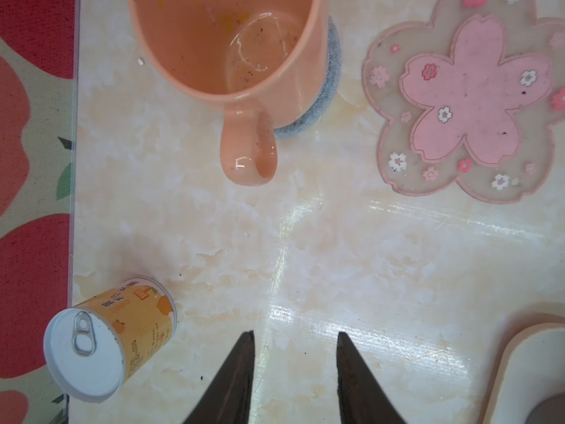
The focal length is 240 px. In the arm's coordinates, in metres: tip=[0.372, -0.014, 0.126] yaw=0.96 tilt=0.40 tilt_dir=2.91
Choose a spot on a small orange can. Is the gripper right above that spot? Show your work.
Small orange can: pixel (105, 336)
Where the gripper would land: (315, 255)
Offset right in the image: about -0.157 m
Offset up in the image: about -0.049 m
Image right, in the arm's axes = (cos(yaw), sin(yaw)) = (cos(0.96), sin(0.96)) = (0.574, 0.819)
Image up, in the arm's axes = (-sin(yaw), cos(yaw)) = (-0.819, 0.574)
Move = offset right * image right + offset up * image up = -0.157 * (0.574, 0.819) + (-0.049) * (-0.819, 0.574) = (-0.050, -0.157) m
Goal = tip + move = (0.372, -0.014) + (-0.050, -0.157) = (0.322, -0.171) m
Length of the move = sqrt((-0.050)^2 + (-0.157)^2) = 0.165 m
Lined up (within 0.02 m)? 0.165 >= 0.02, so no
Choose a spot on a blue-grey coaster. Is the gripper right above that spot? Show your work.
Blue-grey coaster: pixel (321, 106)
Where the gripper would land: (315, 255)
Offset right in the image: about 0.004 m
Offset up in the image: about 0.116 m
Image right, in the arm's axes = (cos(yaw), sin(yaw)) = (cos(0.96), sin(0.96)) = (0.574, 0.819)
Image up, in the arm's axes = (-sin(yaw), cos(yaw)) = (-0.819, 0.574)
Move = offset right * image right + offset up * image up = 0.004 * (0.574, 0.819) + 0.116 * (-0.819, 0.574) = (-0.093, 0.070) m
Goal = tip + move = (0.372, -0.014) + (-0.093, 0.070) = (0.279, 0.056) m
Length of the move = sqrt((-0.093)^2 + 0.070^2) = 0.116 m
Lined up (within 0.02 m)? 0.116 >= 0.02, so no
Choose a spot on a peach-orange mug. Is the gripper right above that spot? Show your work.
Peach-orange mug: pixel (241, 53)
Where the gripper would land: (315, 255)
Offset right in the image: about -0.058 m
Offset up in the image: about 0.155 m
Image right, in the arm's axes = (cos(yaw), sin(yaw)) = (cos(0.96), sin(0.96)) = (0.574, 0.819)
Image up, in the arm's axes = (-sin(yaw), cos(yaw)) = (-0.819, 0.574)
Move = offset right * image right + offset up * image up = -0.058 * (0.574, 0.819) + 0.155 * (-0.819, 0.574) = (-0.160, 0.041) m
Goal = tip + move = (0.372, -0.014) + (-0.160, 0.041) = (0.212, 0.027) m
Length of the move = sqrt((-0.160)^2 + 0.041^2) = 0.165 m
Lined up (within 0.02 m)? 0.165 >= 0.02, so no
